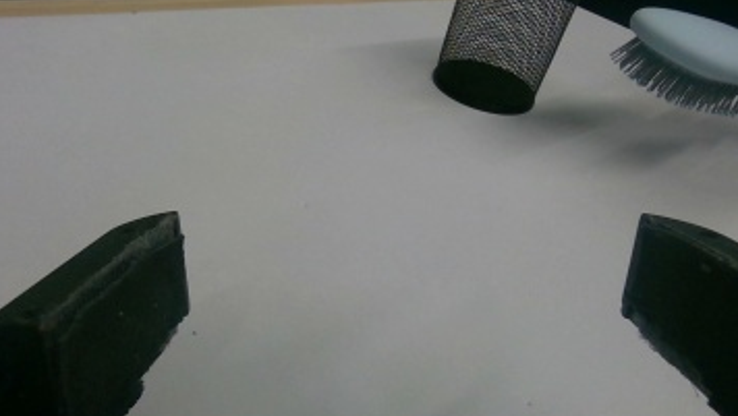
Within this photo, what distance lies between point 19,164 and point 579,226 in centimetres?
28.8

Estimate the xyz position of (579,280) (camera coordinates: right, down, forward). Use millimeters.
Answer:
(103, 35, 220)

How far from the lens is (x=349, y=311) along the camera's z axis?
18.0 cm

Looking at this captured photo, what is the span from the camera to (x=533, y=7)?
287mm

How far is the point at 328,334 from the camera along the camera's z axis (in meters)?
0.17

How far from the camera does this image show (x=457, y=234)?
228 millimetres

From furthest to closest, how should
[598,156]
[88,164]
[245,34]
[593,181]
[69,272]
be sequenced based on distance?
[245,34], [598,156], [593,181], [88,164], [69,272]

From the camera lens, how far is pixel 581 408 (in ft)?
0.55

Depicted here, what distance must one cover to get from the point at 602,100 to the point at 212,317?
0.38m

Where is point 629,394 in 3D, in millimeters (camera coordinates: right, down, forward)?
(101, 73, 176)

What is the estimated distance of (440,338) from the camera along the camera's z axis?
0.18 m

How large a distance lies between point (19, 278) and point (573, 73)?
46.3 cm

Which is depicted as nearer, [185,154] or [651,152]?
[185,154]

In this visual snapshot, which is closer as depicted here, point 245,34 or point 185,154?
point 185,154

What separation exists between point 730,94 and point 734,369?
28.0 centimetres

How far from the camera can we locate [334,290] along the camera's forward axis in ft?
0.61

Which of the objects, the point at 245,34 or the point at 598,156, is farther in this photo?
the point at 245,34

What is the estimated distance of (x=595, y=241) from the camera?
24.7cm

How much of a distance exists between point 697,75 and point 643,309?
255 millimetres

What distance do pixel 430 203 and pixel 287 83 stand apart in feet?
0.47

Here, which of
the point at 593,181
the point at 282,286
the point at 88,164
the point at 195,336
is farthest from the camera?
the point at 593,181

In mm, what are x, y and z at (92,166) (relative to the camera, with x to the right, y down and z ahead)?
(-134, -20, 215)

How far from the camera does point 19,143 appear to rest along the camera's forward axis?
21.8 cm
